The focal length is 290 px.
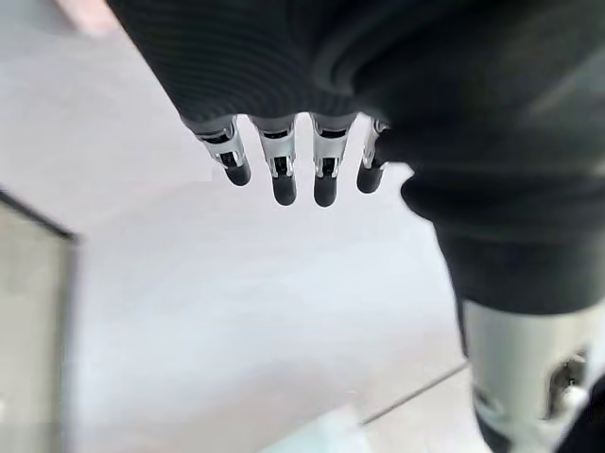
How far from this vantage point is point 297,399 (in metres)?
0.686

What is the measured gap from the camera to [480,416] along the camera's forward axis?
0.137m

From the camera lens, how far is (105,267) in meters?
0.943

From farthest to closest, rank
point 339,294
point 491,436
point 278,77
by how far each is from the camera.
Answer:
point 339,294
point 491,436
point 278,77

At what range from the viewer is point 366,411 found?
0.660m

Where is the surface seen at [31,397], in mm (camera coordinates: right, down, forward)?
(-673, 379, 717)

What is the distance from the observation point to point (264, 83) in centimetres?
6.5

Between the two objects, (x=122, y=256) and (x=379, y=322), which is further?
(x=122, y=256)

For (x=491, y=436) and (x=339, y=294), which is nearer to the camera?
(x=491, y=436)

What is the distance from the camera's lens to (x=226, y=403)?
27.57 inches

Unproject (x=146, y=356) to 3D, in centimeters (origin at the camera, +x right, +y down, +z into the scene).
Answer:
(-42.3, 29.8, 78.2)

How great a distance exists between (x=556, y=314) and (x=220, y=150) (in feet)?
0.438

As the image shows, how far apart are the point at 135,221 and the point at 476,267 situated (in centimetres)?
114.6

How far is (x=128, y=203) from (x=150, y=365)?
1.984ft

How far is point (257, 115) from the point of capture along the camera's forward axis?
0.078 meters

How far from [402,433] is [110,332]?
79.4cm

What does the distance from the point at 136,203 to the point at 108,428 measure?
0.705 m

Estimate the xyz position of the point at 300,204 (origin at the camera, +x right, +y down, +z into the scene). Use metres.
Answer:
(-0.022, -0.130, 0.966)

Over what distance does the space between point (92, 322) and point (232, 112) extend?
101.0 centimetres

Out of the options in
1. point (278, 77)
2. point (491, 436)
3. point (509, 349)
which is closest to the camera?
point (278, 77)

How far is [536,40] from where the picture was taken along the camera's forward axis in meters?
0.039

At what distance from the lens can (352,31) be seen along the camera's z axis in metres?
0.047

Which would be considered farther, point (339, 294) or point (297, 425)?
point (339, 294)
